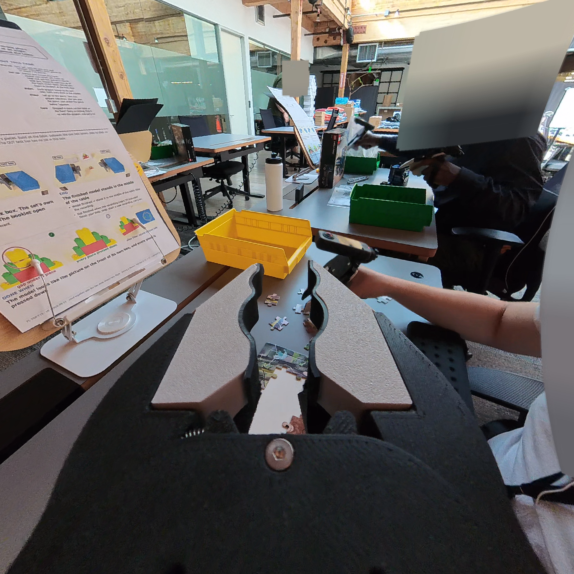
Operator: From where this photo was taken, how far away is the white bottle at (274,183) in centimetres?
Robot: 97.9 centimetres.
Operator: What's the distance to the stand at (143,308) from the camera position in centimetres?
Robot: 57.4 centimetres.
Operator: From where this photo was taken, how far away is the green bin at (389,208) in centimetres?
Robot: 86.4 centimetres.
Operator: the depth at the spot at pixel (37,243) in centimetres?
Robot: 34.3 centimetres.
Operator: Estimate the camera's range to the spot at pixel (144,317). (in centimetres)
Robot: 55.0 centimetres.
Operator: I need to know: is the spot at pixel (513,475) nearer the camera than the spot at pixel (110,42) is? (yes/no)
Robot: Yes.
Operator: So which is further, the spot at pixel (444,10) or the spot at pixel (422,327)?
Robot: The spot at pixel (444,10).
